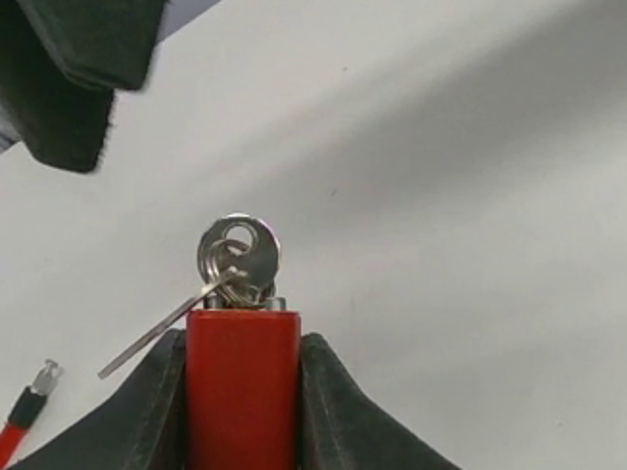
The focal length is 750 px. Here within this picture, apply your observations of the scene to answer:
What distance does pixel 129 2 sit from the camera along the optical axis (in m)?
0.108

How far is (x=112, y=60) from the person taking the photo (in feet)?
0.354

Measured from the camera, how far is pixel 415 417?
317 mm

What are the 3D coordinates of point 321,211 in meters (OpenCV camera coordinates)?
(0.004, -0.013, 0.418)

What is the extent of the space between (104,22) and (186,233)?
0.386 meters

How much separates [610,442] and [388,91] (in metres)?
0.238

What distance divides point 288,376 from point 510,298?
22.3 centimetres

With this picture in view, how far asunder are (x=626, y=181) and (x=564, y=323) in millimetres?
66

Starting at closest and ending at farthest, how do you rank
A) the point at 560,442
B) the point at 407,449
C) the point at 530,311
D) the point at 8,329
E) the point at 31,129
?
the point at 407,449, the point at 31,129, the point at 560,442, the point at 530,311, the point at 8,329

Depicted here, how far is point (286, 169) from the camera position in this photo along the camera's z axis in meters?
0.457

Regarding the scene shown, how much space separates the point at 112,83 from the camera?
0.110m

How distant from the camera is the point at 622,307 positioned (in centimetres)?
28.8

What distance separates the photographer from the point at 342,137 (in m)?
0.439

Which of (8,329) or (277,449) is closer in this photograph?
(277,449)

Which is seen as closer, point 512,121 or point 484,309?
point 484,309

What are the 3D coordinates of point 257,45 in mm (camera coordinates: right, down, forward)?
(-42, -140, 553)

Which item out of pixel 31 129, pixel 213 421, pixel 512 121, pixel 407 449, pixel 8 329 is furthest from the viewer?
pixel 8 329

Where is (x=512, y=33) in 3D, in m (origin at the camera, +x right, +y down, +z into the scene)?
(0.103, -0.105, 0.397)

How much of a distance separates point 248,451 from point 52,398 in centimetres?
42.0

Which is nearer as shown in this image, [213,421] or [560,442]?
[213,421]

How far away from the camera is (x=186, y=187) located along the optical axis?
51.6cm

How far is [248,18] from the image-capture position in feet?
1.911

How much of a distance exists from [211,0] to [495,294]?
18.44 inches
